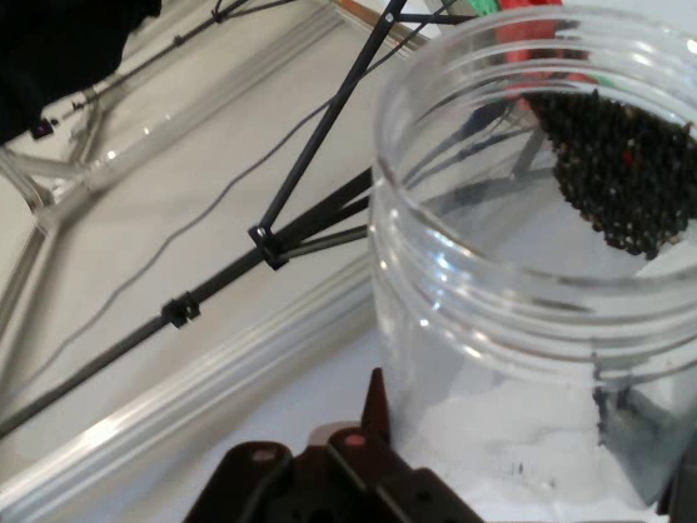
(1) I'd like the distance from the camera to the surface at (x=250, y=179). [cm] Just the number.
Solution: 215.4
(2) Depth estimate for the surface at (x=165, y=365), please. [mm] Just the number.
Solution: 1507
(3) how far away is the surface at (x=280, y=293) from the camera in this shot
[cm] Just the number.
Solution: 141.9
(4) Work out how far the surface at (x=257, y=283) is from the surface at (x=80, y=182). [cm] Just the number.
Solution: 171.0
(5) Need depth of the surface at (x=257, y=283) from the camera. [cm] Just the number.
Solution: 152.7
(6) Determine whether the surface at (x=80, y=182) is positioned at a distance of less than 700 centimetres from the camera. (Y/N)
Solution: Y
